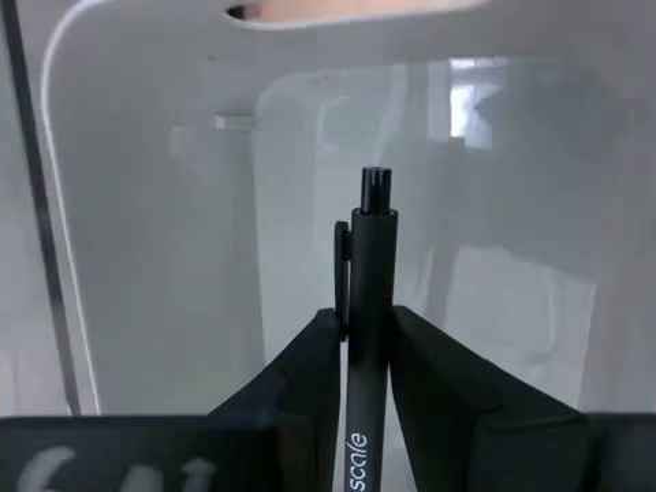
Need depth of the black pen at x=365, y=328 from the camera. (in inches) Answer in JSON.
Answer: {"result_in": 3.9}
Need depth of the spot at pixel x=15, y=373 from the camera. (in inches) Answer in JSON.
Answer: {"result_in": 75.6}
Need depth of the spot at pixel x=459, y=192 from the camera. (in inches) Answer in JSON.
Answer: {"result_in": 5.9}
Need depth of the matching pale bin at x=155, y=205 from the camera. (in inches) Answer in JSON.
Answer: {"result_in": 5.3}
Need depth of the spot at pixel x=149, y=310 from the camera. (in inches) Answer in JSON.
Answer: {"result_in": 5.5}
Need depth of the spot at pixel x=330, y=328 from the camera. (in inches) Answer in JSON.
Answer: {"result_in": 3.6}
